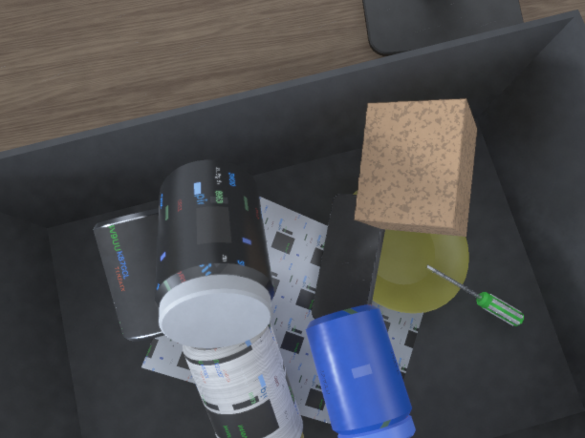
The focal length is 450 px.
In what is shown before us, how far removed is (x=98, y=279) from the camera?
57.4 centimetres

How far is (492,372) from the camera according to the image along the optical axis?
0.554 metres

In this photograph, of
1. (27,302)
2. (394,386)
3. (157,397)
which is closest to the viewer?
(394,386)

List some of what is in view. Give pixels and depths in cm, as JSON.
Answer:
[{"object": "phone", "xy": [347, 260], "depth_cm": 49.7}, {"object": "screwdriver", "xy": [487, 302], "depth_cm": 52.5}, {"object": "jar", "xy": [360, 379], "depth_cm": 39.0}]

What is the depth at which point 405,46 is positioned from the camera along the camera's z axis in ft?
2.078

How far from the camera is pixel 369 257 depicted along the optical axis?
48.0 cm

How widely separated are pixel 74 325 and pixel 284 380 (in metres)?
0.298

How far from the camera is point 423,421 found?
542 millimetres

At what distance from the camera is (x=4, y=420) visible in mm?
411

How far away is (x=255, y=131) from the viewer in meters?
0.464

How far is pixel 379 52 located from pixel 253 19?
18.5 cm

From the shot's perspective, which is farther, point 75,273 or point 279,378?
point 75,273

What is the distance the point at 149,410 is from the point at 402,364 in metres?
0.310

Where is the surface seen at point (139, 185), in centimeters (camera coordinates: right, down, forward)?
(-17.8, -3.9, 52.6)

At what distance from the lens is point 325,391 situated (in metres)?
0.410

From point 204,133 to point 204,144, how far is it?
0.027m

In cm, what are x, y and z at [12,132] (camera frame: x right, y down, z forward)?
(-38.0, -11.8, 61.6)

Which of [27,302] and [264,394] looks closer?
[264,394]
